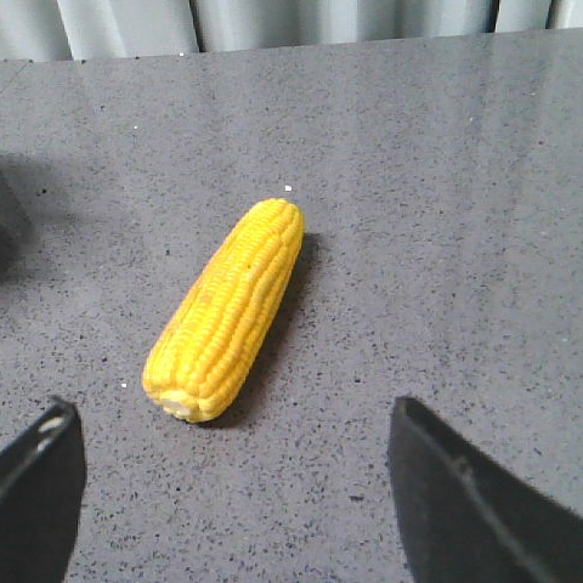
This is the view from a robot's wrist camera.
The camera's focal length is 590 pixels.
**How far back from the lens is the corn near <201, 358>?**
29.1 cm.

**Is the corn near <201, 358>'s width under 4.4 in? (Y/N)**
Y.

